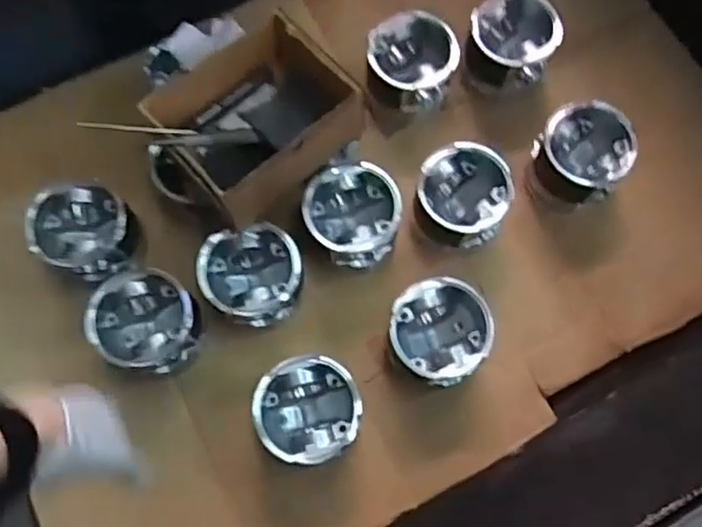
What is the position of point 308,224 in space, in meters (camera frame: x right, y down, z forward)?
(-0.050, -0.045, 0.733)

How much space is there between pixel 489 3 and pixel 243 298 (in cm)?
51.6

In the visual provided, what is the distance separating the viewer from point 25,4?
34.44 inches

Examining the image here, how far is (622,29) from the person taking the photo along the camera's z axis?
91.0cm

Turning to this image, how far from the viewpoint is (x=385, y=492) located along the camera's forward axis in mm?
730

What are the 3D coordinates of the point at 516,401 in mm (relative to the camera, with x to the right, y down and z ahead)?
(196, 164, 744)

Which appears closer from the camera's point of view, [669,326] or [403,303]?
[403,303]

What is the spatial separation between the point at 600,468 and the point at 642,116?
465mm

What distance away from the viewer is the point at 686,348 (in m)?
0.78

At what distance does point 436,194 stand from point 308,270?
0.622ft

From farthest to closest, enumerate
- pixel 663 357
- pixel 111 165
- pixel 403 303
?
pixel 111 165 > pixel 663 357 > pixel 403 303

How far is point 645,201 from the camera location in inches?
31.69

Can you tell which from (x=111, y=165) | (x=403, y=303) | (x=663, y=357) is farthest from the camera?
(x=111, y=165)

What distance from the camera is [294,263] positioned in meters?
0.71

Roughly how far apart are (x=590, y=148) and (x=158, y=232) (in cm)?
60.6

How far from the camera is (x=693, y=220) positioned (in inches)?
30.97

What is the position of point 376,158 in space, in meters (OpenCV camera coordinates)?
(0.033, -0.137, 0.814)

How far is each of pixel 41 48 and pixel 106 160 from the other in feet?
0.65

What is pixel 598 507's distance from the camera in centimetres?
74.9

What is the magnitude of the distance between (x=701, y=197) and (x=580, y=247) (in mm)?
161

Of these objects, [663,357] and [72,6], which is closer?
[663,357]

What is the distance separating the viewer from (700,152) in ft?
2.71
